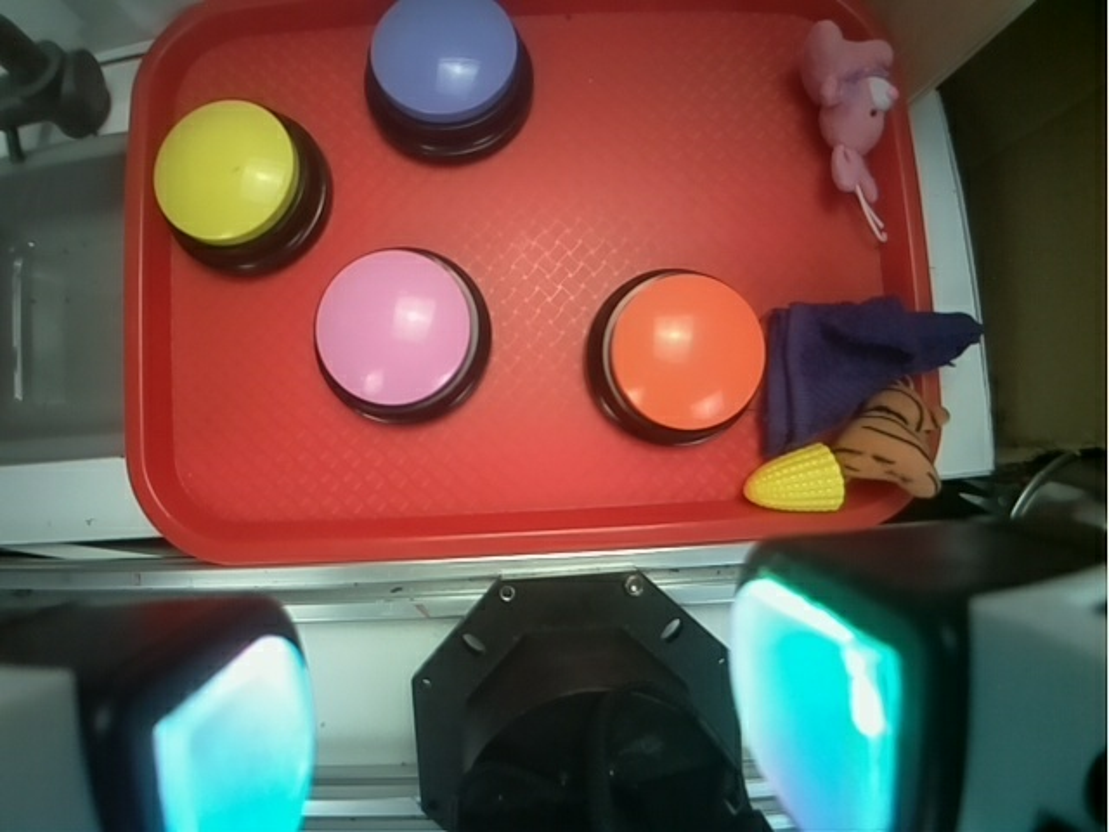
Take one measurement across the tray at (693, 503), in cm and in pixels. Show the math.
Real span ≈ 41.5 cm
Edges: (127, 282), (927, 282)
Apparent span = 927 − 127 = 800 px
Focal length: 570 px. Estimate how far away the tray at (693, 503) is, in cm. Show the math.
Distance = focal length × real span ÷ apparent span = 570 × 41.5 ÷ 800 = 29.6 cm
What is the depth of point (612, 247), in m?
0.297
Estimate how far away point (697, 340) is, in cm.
26.1
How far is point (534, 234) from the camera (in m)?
0.297
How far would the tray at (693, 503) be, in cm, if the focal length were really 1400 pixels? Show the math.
Distance = focal length × real span ÷ apparent span = 1400 × 41.5 ÷ 800 = 72.6 cm
